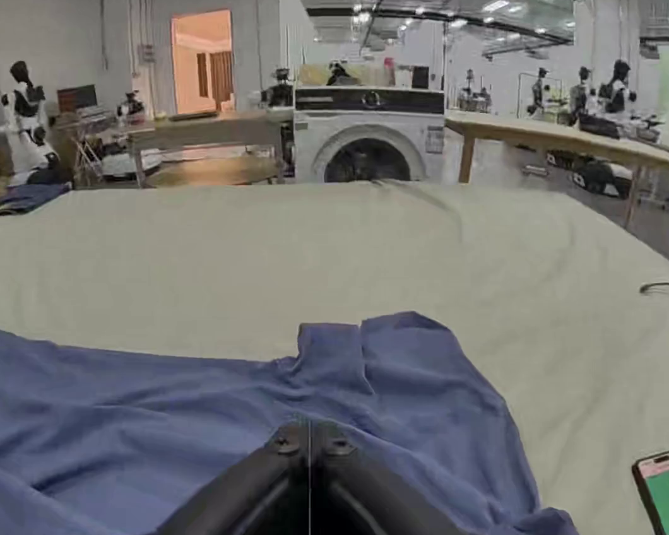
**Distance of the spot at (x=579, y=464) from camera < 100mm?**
no

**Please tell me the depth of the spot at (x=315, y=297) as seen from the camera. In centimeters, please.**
I'd estimate 47.2cm.

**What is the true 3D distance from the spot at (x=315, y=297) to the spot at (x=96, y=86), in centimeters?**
Around 660.6cm, point to point.

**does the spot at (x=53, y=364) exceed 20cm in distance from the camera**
yes

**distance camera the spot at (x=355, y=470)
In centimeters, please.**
Depth: 8.6cm.

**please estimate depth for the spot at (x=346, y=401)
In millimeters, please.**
Roughly 293mm.

